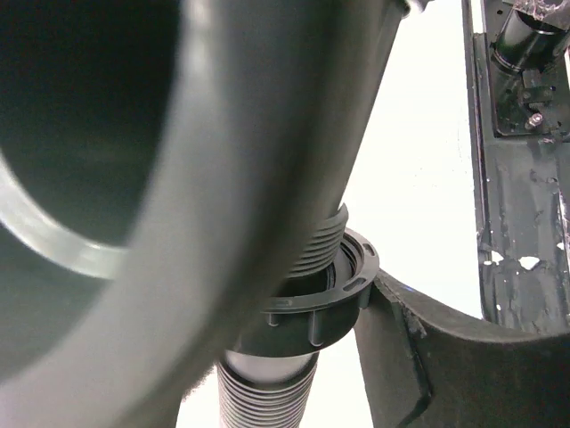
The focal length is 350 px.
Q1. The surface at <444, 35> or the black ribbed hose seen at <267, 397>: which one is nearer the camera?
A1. black ribbed hose seen at <267, 397>

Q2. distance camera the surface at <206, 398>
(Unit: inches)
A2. 14.3

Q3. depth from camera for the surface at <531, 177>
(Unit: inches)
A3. 13.6

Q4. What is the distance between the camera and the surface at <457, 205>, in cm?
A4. 35.3

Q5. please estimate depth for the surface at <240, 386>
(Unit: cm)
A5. 11.7

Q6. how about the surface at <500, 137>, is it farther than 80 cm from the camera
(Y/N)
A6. N.

